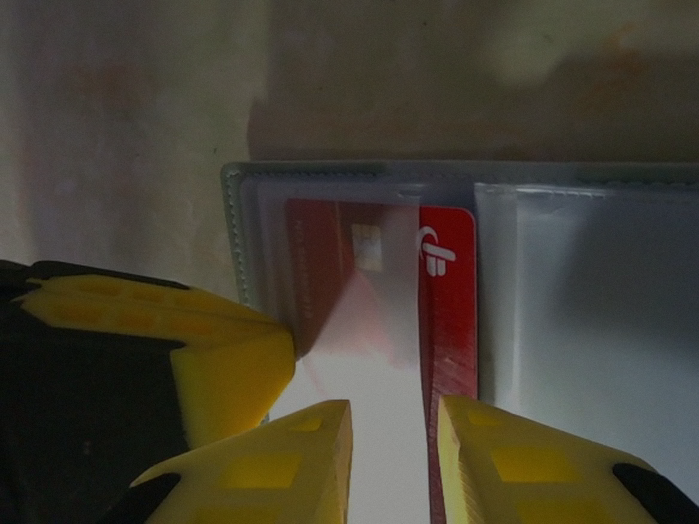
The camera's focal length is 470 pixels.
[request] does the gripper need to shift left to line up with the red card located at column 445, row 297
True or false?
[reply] false
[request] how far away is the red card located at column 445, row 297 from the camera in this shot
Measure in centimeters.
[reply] ~10.1 centimetres
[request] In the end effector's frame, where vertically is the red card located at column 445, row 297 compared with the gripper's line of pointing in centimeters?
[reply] 1.8 centimetres up
